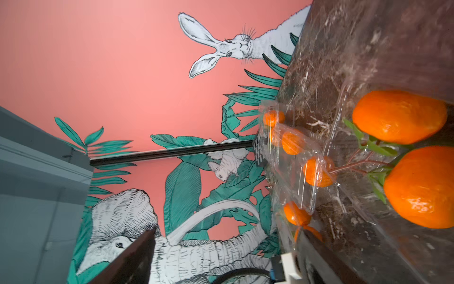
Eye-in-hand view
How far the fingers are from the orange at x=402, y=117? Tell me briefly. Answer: approx 18.0 centimeters
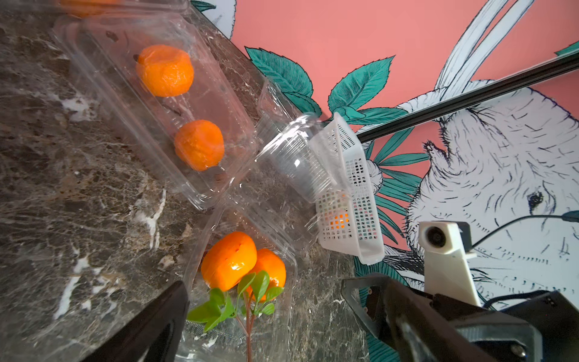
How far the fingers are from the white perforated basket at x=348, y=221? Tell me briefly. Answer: approx 37.2 centimeters
